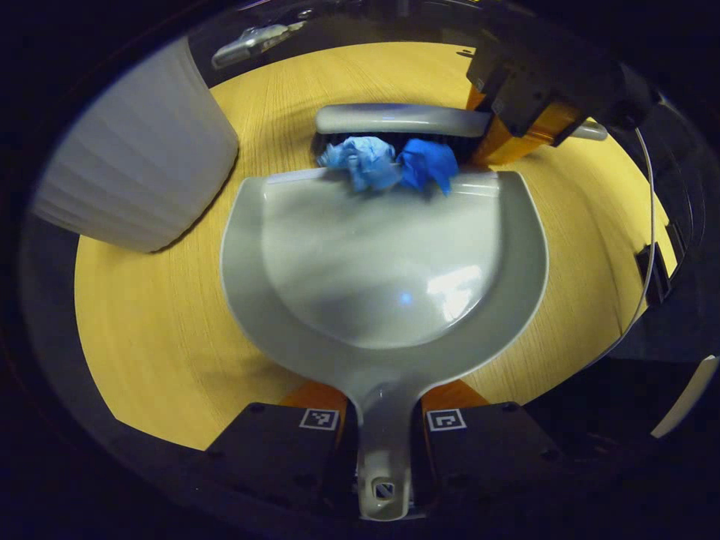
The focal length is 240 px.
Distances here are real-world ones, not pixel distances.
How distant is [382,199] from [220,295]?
0.148 metres

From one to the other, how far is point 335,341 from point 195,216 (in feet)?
0.552

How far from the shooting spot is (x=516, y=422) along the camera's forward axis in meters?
0.055

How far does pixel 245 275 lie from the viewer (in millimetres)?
143

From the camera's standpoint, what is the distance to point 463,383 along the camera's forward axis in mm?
98

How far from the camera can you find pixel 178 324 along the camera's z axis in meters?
0.164

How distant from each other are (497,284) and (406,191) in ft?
0.314

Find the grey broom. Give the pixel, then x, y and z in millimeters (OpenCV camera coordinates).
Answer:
(401, 120), at (24, -112, 127)

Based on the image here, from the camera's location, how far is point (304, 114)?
8.28 inches

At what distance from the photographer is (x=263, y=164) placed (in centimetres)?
19.5

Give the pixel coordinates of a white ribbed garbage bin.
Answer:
[135, 157]

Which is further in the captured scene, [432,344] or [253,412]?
[432,344]

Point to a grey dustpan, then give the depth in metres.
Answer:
(382, 262), 0.152 metres

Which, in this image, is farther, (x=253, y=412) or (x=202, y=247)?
(x=202, y=247)

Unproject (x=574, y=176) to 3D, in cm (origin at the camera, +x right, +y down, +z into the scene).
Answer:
(23.3, -12.2, 16.5)

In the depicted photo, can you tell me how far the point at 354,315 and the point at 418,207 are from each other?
92 millimetres

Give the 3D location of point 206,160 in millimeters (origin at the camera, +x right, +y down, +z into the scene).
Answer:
(-126, -100, 145)

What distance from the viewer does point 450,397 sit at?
8.9cm

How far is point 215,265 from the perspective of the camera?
17.3 cm

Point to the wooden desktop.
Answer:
(150, 330)

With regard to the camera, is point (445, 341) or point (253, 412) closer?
point (253, 412)
